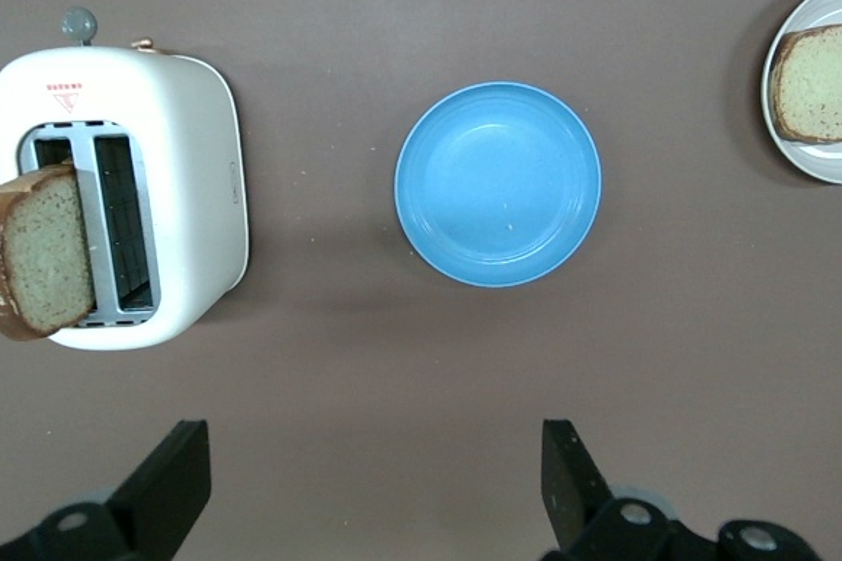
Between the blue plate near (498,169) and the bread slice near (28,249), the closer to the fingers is the bread slice.
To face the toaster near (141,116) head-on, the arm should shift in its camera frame up.
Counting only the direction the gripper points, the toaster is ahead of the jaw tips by twenty-three centimetres.
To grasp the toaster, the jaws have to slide left.
